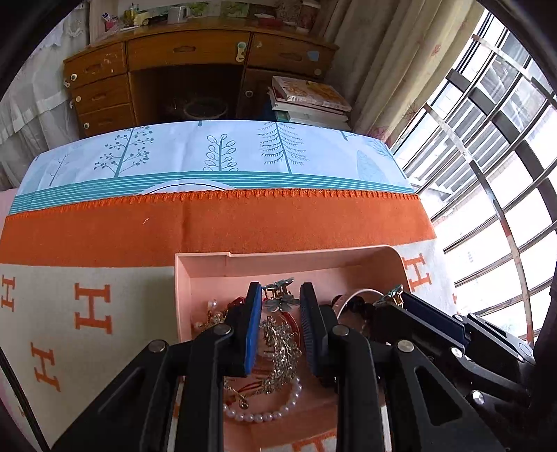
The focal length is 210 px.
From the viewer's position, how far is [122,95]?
590 millimetres

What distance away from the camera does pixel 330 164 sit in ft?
0.88

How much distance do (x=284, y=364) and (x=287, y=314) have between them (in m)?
0.04

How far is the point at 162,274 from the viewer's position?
6.27 inches

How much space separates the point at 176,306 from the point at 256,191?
0.470 ft

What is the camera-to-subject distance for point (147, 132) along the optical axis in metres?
0.23

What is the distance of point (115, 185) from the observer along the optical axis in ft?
0.61

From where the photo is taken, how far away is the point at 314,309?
0.09 m

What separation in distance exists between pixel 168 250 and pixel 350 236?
180 mm

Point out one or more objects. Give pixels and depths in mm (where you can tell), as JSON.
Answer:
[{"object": "pearl bracelet", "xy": [268, 414]}, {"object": "grey flower hair clip", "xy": [282, 300]}, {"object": "pink jewelry box", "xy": [348, 259], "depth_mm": 179}, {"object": "light blue tree-print sheet", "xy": [216, 153], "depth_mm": 234}, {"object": "gold brooch", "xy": [282, 348], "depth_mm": 133}, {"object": "wooden desk", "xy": [188, 52]}]

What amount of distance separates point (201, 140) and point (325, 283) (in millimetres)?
221

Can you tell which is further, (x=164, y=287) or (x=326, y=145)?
(x=326, y=145)

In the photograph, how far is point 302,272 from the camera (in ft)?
0.61

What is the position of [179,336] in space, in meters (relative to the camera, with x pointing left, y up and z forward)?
(0.055, -0.057, 0.102)

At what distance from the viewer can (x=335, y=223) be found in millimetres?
223

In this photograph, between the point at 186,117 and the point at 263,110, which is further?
the point at 186,117

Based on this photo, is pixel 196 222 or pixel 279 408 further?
pixel 196 222

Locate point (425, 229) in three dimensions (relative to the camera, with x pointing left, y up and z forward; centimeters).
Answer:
(-21.7, 1.0, 25.9)
